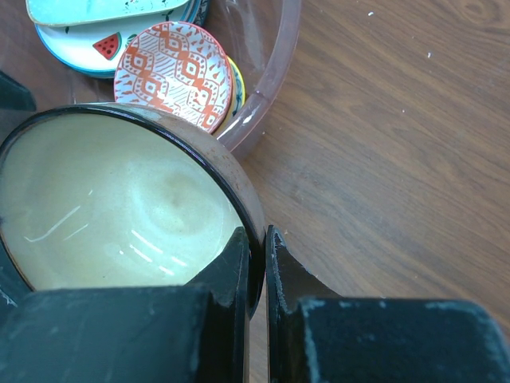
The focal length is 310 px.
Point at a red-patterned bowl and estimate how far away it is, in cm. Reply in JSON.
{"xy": [172, 69], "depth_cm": 33.0}
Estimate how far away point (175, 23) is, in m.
0.284
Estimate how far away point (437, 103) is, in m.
0.357
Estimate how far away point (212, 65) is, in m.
0.317
